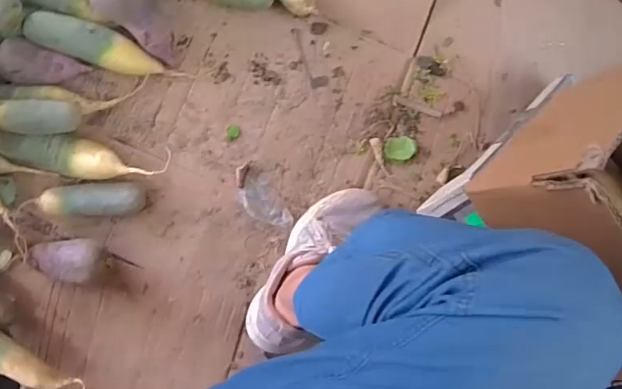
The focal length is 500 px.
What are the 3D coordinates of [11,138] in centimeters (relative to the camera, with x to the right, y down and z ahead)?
(-42.1, -8.1, 60.7)

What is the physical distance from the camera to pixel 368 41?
72.0 cm

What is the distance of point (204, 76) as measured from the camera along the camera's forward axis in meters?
0.690

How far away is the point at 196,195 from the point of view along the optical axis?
26.74 inches

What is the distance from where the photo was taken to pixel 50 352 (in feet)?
2.095

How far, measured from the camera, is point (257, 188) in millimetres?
695

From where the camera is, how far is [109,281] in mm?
651

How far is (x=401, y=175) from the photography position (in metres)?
0.725

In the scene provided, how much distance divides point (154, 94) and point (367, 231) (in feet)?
1.219

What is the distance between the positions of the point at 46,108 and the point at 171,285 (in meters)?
0.300

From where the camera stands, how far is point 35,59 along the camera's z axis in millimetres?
605

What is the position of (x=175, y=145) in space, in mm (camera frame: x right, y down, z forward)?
(-190, -70, 678)

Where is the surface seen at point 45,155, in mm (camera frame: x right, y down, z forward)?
(-364, -55, 614)

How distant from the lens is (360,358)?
11.94 inches
